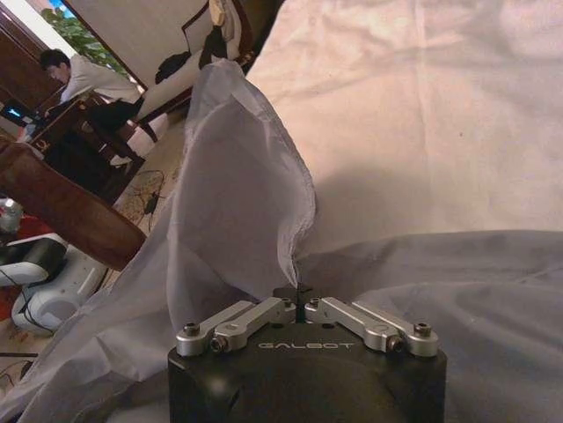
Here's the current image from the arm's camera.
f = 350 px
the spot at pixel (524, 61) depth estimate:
31.1 cm
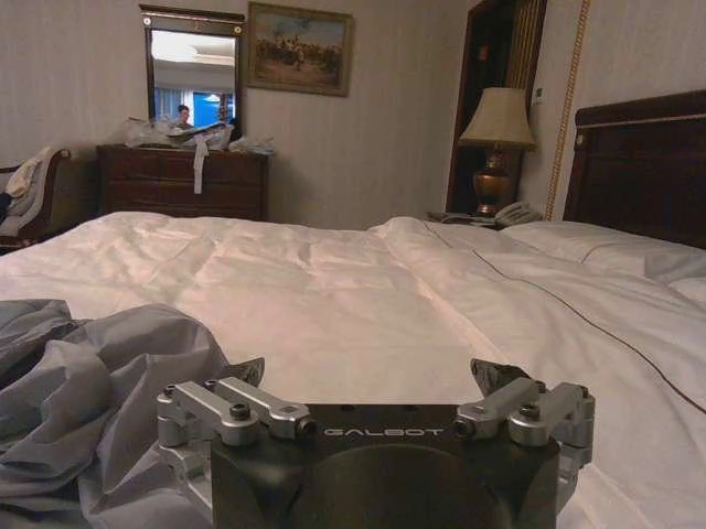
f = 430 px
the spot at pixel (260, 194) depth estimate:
323.5 cm
